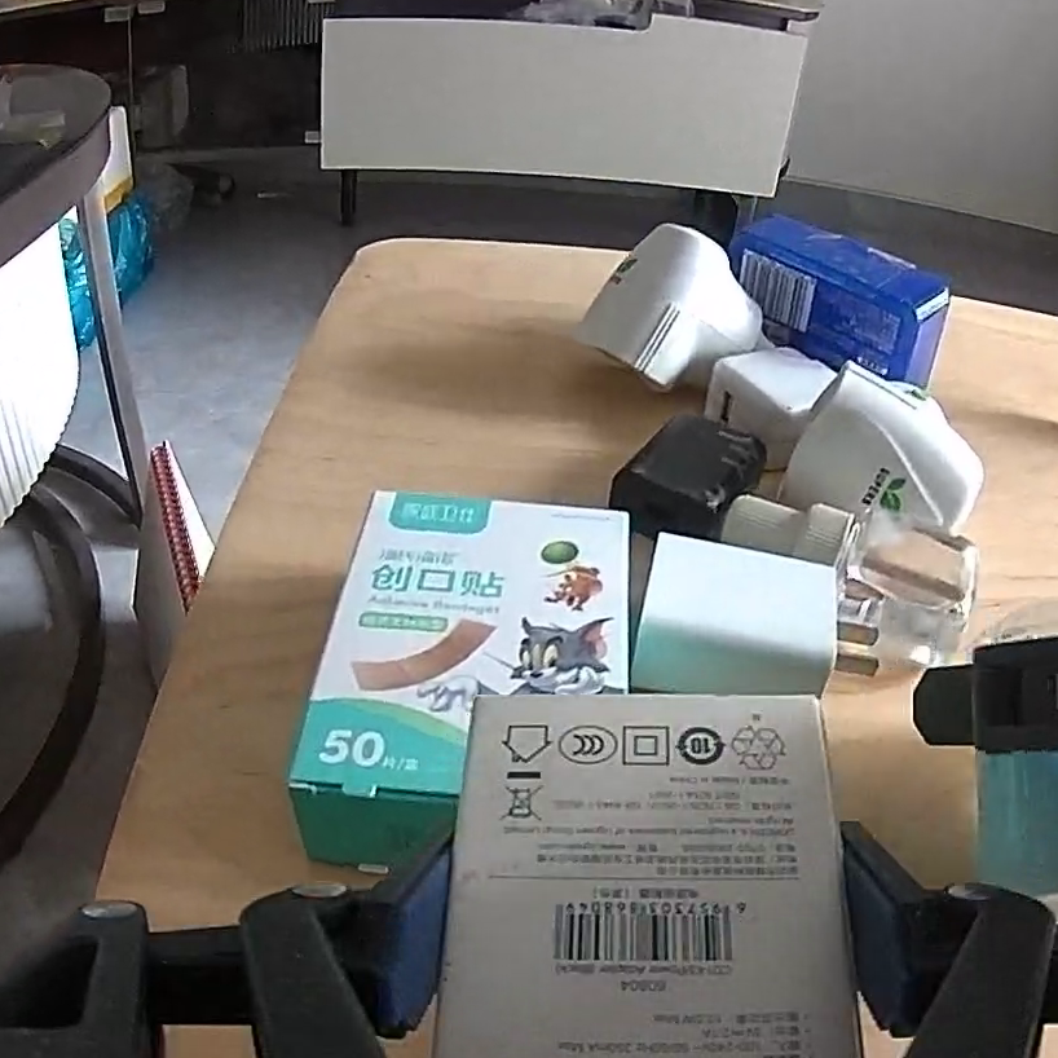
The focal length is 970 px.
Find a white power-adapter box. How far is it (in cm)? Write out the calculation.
Location: (648, 855)
Endpoints: (447, 918), (845, 917)
Size in pixels = √((845 - 447)² + (918 - 917)²) = 398 px
True size ≈ 5.2 cm
Depth = focal length × true size / size in pixels = 970 × 5.2 / 398 = 12.7 cm
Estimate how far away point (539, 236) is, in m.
1.384
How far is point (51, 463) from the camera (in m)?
0.837
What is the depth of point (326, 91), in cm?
99.2
